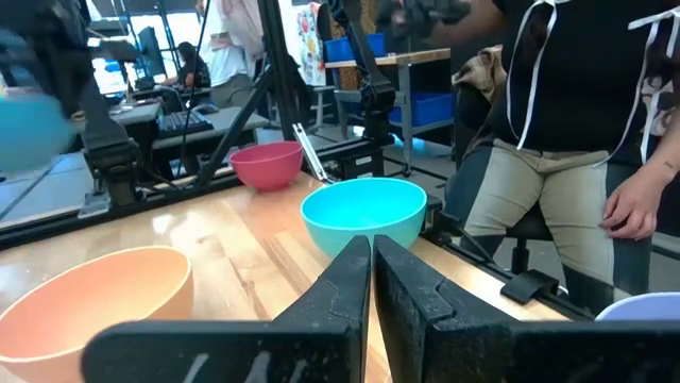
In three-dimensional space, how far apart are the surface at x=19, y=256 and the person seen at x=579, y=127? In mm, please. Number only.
944
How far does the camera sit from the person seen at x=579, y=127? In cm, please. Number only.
57.0
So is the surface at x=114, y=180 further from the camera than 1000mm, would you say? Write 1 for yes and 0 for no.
0
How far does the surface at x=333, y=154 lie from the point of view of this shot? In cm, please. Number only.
85.6
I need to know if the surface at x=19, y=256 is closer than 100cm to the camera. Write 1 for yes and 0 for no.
1
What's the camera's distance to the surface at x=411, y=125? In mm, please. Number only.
3112
